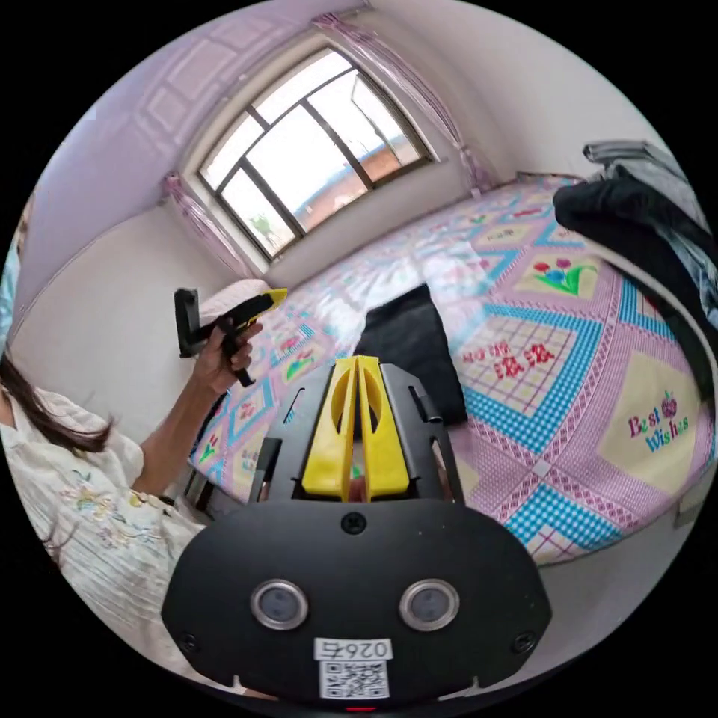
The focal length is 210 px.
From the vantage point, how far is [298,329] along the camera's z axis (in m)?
1.04

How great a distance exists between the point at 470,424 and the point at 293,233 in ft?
7.75

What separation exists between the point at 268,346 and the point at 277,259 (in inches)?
55.99

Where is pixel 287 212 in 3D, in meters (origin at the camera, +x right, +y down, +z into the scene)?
(-0.717, -1.573, 1.751)

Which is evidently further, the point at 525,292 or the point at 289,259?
the point at 289,259

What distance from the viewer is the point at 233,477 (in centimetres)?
48.2

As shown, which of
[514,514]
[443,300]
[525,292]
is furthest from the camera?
[443,300]

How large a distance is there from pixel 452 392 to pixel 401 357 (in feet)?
0.50

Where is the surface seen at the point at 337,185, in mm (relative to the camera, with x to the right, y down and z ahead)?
(-190, -1711, 1569)

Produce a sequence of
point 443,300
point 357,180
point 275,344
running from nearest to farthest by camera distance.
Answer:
point 443,300
point 275,344
point 357,180

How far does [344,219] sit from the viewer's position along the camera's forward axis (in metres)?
1.70

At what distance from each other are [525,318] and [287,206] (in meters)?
2.33

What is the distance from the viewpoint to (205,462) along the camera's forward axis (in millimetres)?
630

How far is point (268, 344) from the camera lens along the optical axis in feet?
3.80

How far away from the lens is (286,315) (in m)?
1.44

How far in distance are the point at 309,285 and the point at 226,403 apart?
1.31 meters

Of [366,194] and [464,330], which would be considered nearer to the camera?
[464,330]

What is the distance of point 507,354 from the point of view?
31.1 centimetres

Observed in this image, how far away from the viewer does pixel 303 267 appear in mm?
2026

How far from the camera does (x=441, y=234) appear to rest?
37.81 inches

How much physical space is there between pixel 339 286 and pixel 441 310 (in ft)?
2.72

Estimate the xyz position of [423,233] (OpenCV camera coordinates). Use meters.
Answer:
(0.414, -0.827, 1.132)

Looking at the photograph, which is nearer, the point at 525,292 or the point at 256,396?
the point at 525,292
